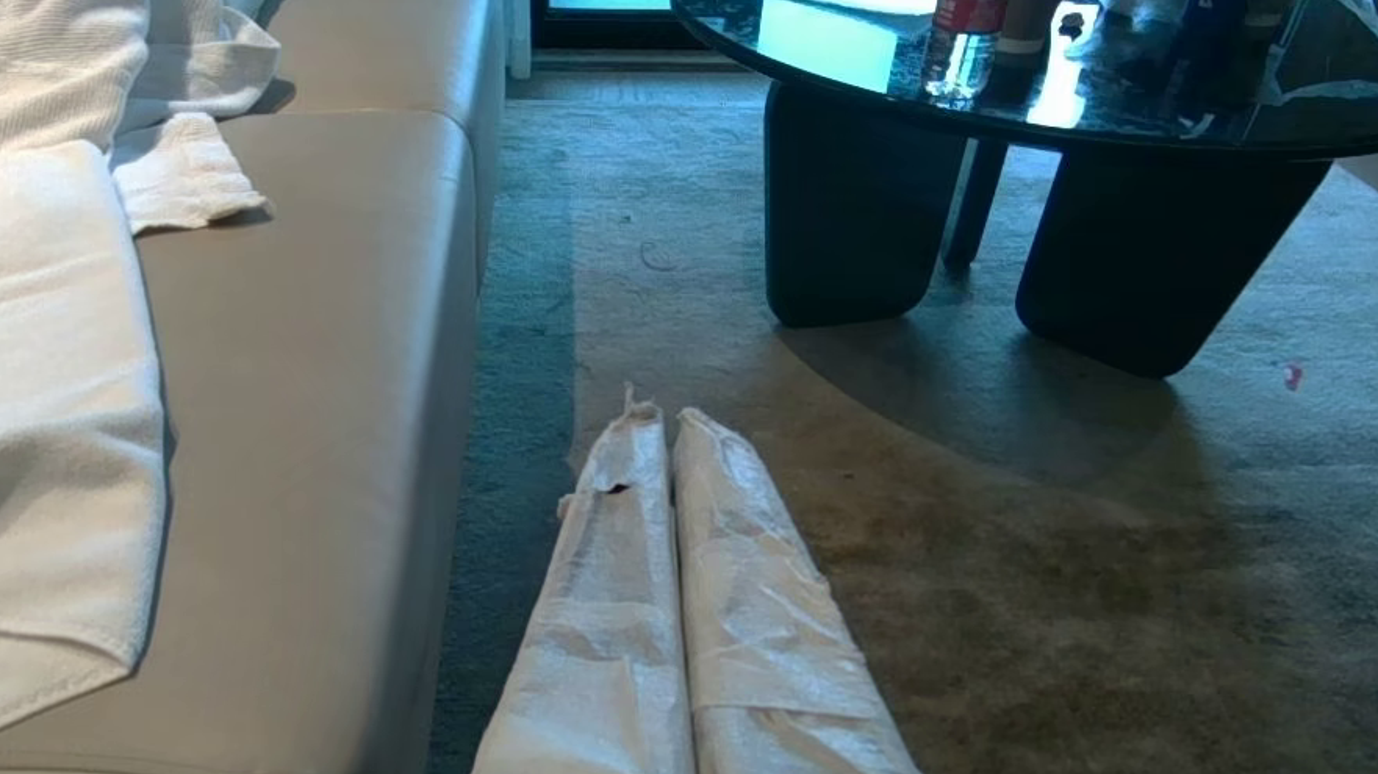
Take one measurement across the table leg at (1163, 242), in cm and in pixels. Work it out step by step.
Actual size ≈ 27.2 cm
Endpoints: (1046, 201), (1251, 274)
Size in the image = sqrt((1251 - 1046)^2 + (274 - 201)^2) = 218 px
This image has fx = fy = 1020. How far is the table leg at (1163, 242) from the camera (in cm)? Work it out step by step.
Depth = focal length * actual size / size in the image = 1020 * 27.2 / 218 = 127.3 cm
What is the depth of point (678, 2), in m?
1.286
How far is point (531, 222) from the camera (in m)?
1.802
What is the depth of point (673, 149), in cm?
206.4
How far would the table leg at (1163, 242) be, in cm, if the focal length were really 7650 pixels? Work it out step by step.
Depth = focal length * actual size / size in the image = 7650 * 27.2 / 218 = 954.5 cm
